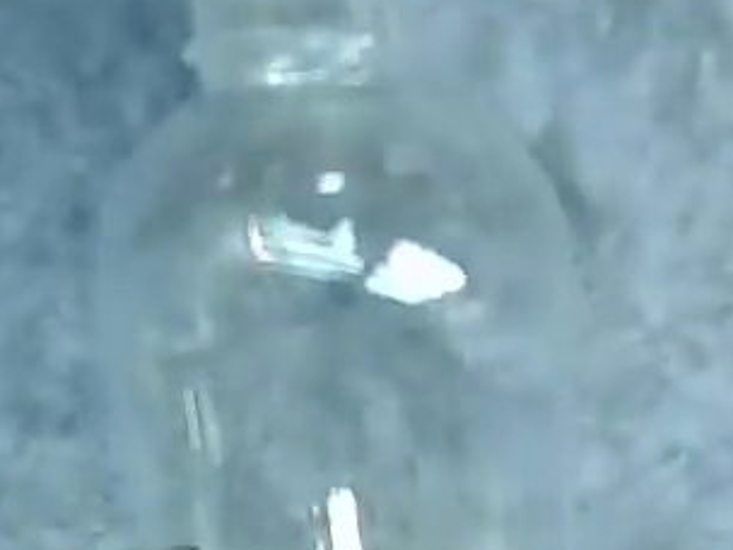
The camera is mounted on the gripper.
**Question:** Range to the uncapped bottle located at column 343, row 297? In centimetres, please. Format: JSON
**Answer:** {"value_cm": 10.9}

**Question:** Guess how far pixel column 630, row 237 is from the lens. In centimetres, please. Format: JSON
**Answer:** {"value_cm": 11.3}

**Question:** Could you estimate how far pixel column 353, row 1 is from the camera? In centimetres, please. Format: JSON
**Answer:** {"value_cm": 10.3}

**Question:** Need depth of pixel column 20, row 112 from the camera. In centimetres, please. Format: JSON
**Answer:** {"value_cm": 11.3}

